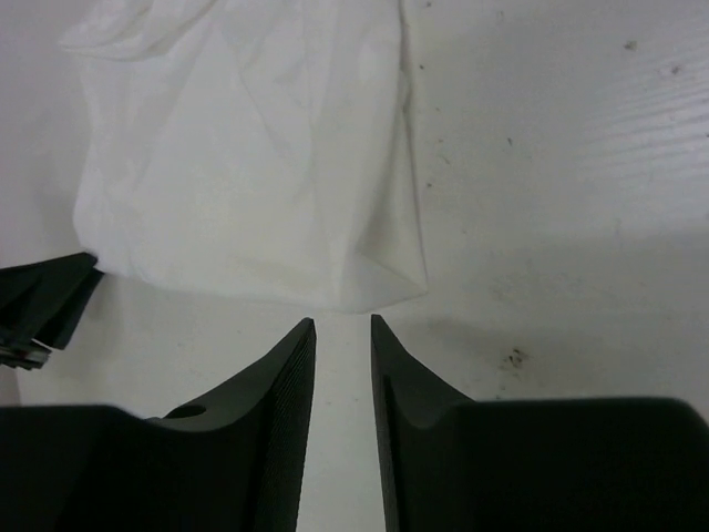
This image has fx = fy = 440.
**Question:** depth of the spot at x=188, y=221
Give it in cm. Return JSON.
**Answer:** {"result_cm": 29.0}

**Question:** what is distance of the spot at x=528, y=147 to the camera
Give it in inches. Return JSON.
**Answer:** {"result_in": 5.9}

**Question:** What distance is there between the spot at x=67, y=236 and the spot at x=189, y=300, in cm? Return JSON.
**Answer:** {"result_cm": 23.0}

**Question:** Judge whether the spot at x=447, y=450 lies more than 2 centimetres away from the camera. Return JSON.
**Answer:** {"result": true}

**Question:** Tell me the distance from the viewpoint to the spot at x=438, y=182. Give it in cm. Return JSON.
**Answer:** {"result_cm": 17.4}

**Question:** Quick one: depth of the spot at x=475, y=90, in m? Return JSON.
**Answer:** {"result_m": 0.160}

